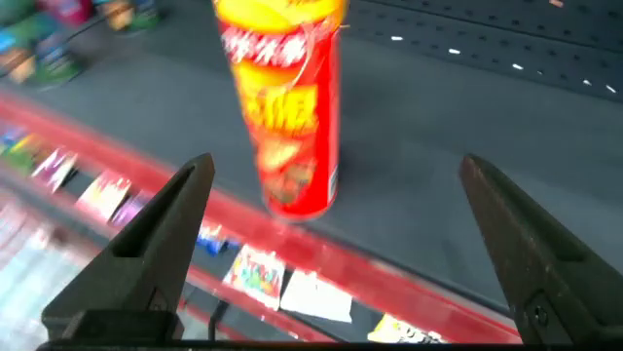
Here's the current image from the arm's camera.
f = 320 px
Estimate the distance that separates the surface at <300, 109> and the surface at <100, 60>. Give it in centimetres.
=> Around 40.4 cm
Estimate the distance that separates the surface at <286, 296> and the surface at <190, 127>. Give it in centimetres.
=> Around 41.2 cm
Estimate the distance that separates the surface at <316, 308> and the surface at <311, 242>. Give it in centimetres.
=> Around 40.8 cm
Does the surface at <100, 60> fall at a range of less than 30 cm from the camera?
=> Nope
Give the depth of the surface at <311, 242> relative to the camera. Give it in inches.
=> Around 10.1 in
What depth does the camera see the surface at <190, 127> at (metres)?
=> Around 0.339 m
